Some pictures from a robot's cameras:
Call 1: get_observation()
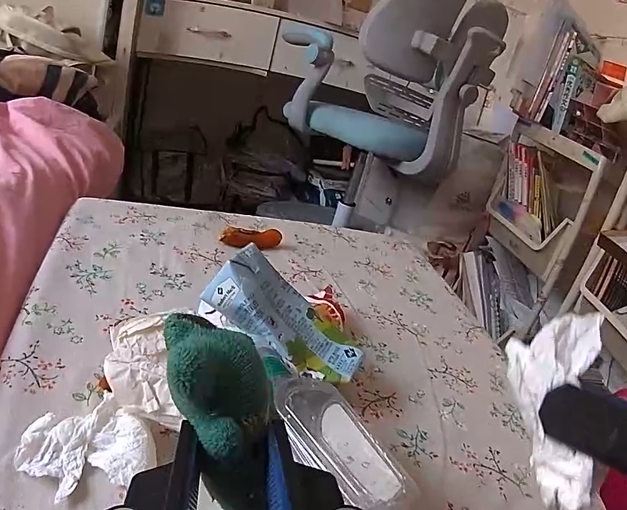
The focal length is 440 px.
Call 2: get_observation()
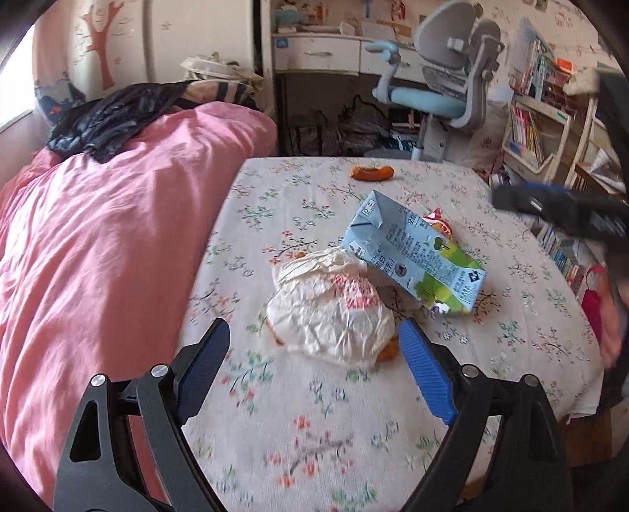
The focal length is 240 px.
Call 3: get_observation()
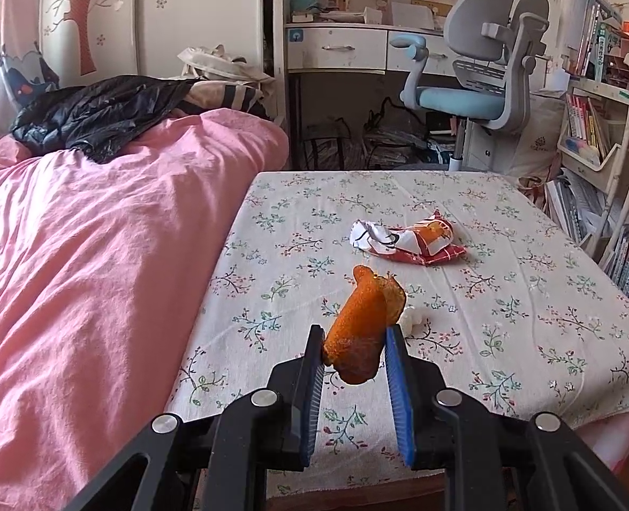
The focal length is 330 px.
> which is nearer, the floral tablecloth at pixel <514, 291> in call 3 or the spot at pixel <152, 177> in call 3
the floral tablecloth at pixel <514, 291> in call 3
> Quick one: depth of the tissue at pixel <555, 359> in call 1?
12.5cm
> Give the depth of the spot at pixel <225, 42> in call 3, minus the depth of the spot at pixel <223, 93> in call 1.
-63.6cm
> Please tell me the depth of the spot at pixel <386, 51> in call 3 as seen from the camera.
114.9cm
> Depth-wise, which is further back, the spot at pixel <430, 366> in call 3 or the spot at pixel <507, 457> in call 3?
the spot at pixel <430, 366> in call 3
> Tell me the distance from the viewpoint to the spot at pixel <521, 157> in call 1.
105.6cm
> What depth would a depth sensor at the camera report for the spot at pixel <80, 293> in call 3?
25.7cm
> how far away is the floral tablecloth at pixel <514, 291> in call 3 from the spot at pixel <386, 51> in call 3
121.6cm
